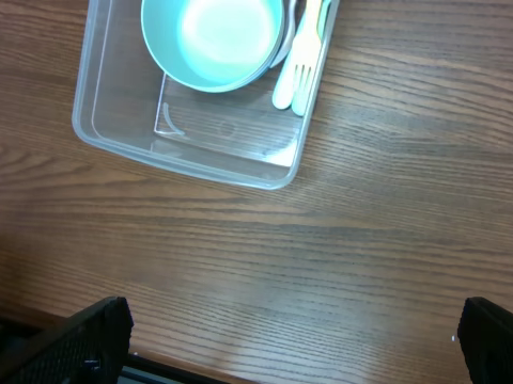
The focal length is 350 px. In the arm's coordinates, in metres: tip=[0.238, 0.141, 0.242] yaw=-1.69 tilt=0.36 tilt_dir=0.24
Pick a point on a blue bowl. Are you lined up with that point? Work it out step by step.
Blue bowl: pixel (213, 37)
Where the gripper would land: (325, 204)
Offset right in the picture ~ -0.110 m
Offset up in the picture ~ 0.159 m
Picture right, in the arm's axes = (cos(yaw), sin(yaw)) = (cos(-1.69), sin(-1.69)) = (-0.119, -0.993)
Picture up, in the arm's axes = (-sin(yaw), cos(yaw)) = (0.993, -0.119)
Move = offset right * picture right + offset up * picture up = -0.110 * (-0.119, -0.993) + 0.159 * (0.993, -0.119) = (0.171, 0.090) m
New position = tip + move = (0.238, 0.141) + (0.171, 0.090) = (0.409, 0.231) m
Length of the move = sqrt(0.171**2 + 0.090**2) = 0.193 m
Lined up (within 0.02 m)? 0.193 >= 0.02, so no
